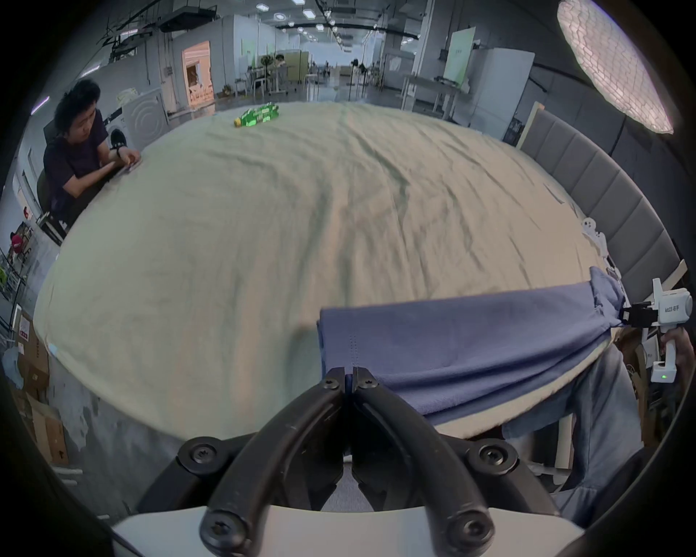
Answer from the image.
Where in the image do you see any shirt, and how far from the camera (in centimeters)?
[451, 351], 15.5 cm
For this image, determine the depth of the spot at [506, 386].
15.3 cm.
